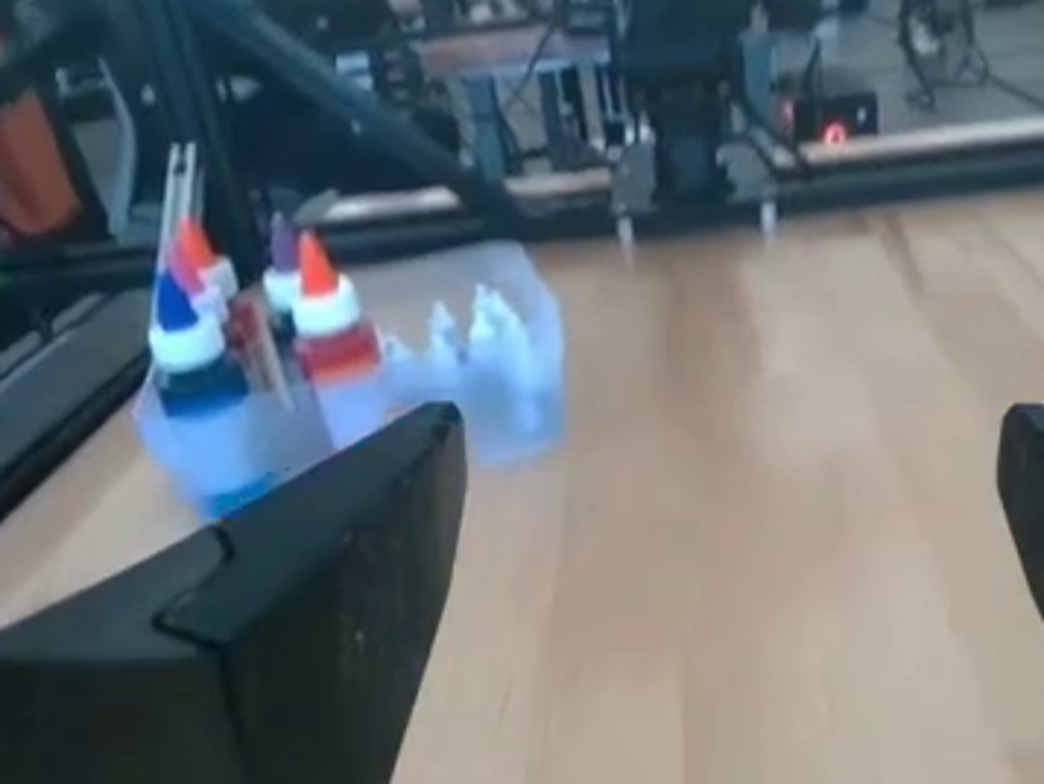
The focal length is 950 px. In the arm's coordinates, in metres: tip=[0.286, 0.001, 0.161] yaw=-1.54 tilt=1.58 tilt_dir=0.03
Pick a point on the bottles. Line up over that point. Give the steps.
Bottles: pixel (194, 387)
Spot straight below the gripper: below the image
Error right in the image ~ -0.215 m
Error up in the image ~ 0.256 m
Image right, in the arm's axes = (cos(yaw), sin(yaw)) = (cos(-1.54), sin(-1.54)) = (0.031, -1.000)
Image up, in the arm's axes = (-sin(yaw), cos(yaw)) = (1.000, 0.031)
Move = error right * image right + error up * image up = -0.215 * (0.031, -1.000) + 0.256 * (1.000, 0.031) = (0.249, 0.223) m
Target = tip + move = (0.286, 0.001) + (0.249, 0.223) = (0.535, 0.224) m
Length of the move = sqrt(0.249**2 + 0.223**2) = 0.334 m
Lined up already (within 0.02 m)? 0.334 >= 0.02, so no
